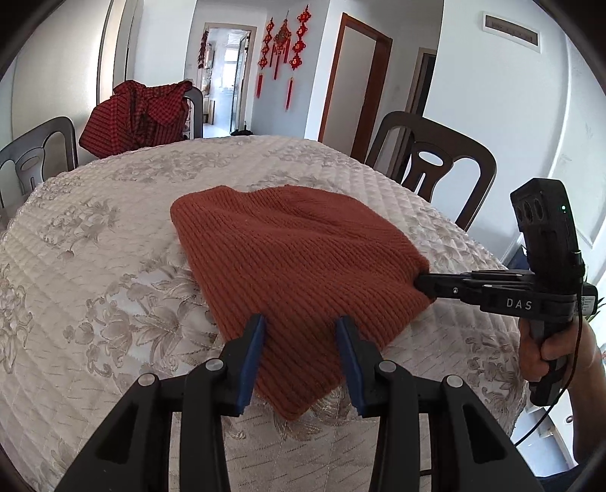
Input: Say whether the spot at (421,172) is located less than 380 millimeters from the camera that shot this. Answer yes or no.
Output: no
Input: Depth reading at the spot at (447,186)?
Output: The spot at (447,186) appears at a camera distance of 928 millimeters.
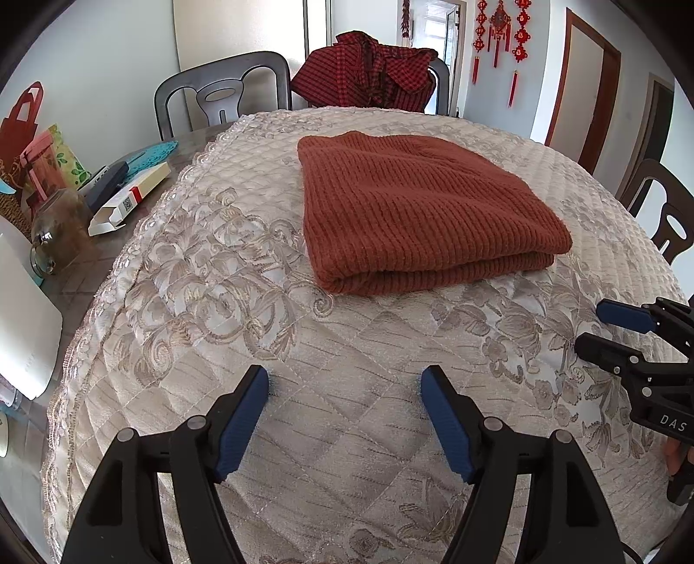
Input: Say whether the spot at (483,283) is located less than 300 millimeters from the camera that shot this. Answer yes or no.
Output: yes
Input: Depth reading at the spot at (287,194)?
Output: The spot at (287,194) appears at a camera distance of 208 millimeters.
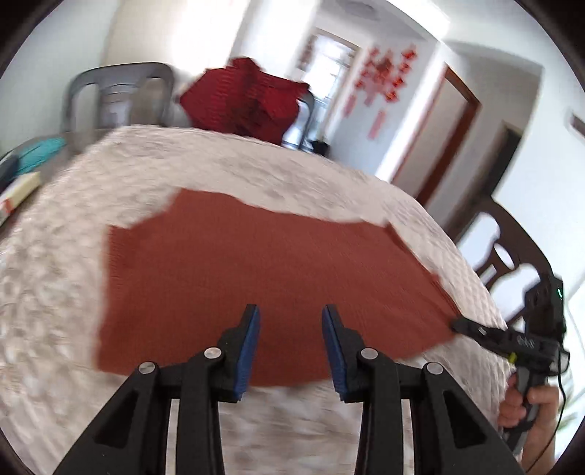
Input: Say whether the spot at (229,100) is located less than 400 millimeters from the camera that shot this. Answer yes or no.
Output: no
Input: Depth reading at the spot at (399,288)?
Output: The spot at (399,288) appears at a camera distance of 221 millimeters.
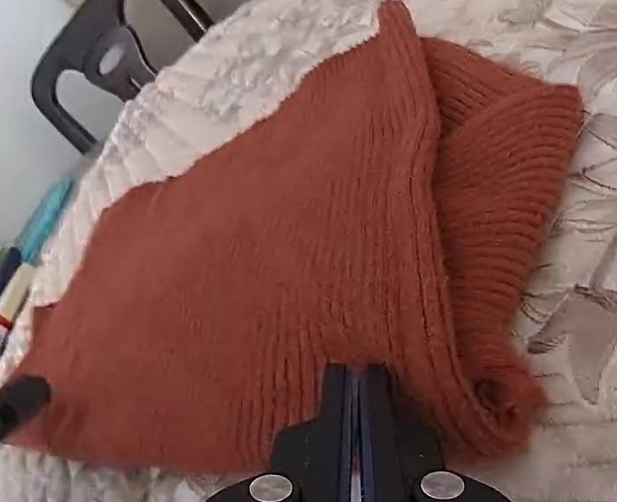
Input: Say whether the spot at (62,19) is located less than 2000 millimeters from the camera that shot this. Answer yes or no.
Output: yes
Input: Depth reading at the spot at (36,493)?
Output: The spot at (36,493) appears at a camera distance of 263 millimeters.
